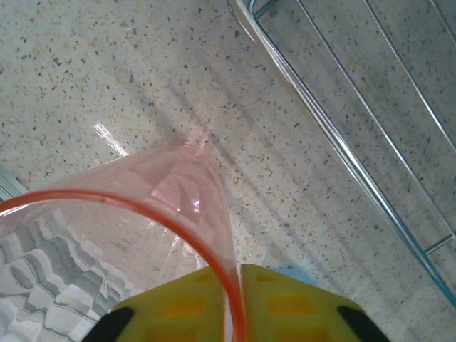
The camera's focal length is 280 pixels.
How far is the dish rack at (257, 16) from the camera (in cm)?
18.8
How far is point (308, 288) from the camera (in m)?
0.07
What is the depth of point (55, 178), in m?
0.21
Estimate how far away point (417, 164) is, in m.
0.20
